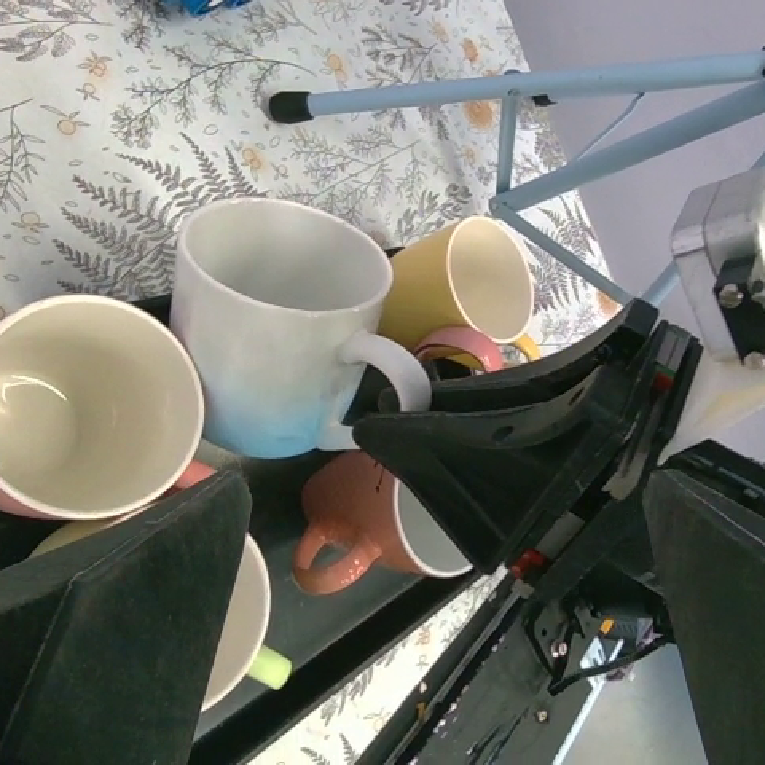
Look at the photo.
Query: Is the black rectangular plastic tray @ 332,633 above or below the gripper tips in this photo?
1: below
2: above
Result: 1
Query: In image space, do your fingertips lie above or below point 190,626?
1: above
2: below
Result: 1
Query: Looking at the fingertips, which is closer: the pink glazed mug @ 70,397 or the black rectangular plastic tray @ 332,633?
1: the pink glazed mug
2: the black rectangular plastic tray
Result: 1
